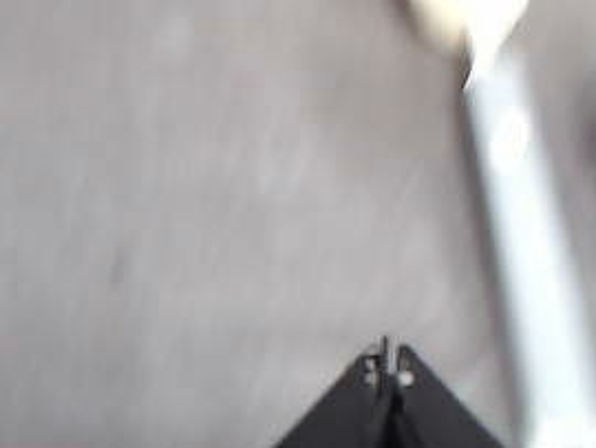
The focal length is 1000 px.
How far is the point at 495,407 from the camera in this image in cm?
27.9

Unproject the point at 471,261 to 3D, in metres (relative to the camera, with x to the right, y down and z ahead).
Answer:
(0.055, 0.012, 0.318)

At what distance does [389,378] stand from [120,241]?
0.184m

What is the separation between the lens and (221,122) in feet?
1.111

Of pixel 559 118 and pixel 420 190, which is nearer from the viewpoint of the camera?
pixel 420 190

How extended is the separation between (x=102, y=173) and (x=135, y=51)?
6.5cm

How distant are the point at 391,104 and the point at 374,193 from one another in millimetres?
51

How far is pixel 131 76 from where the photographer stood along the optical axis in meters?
0.345

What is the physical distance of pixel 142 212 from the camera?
301 mm

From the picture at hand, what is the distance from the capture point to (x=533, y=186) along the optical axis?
343mm

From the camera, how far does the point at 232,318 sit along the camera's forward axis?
0.918ft

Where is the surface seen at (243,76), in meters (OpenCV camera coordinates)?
(-0.019, -0.053, 0.360)

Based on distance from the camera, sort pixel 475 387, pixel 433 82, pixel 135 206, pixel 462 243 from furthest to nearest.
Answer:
pixel 433 82
pixel 462 243
pixel 135 206
pixel 475 387

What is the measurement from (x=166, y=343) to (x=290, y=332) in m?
0.034

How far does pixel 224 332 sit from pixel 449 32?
0.177 meters

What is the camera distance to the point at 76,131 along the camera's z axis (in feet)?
1.052

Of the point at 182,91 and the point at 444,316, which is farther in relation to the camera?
the point at 182,91

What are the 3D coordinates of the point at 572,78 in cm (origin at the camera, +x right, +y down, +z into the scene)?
(11.5, -6.1, 41.0)

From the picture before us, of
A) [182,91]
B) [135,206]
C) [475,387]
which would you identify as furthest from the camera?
[182,91]

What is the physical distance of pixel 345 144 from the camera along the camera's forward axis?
34.5 cm

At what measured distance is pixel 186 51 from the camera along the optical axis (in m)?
0.363

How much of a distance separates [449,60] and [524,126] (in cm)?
4.7

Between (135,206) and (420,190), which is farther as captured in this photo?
(420,190)
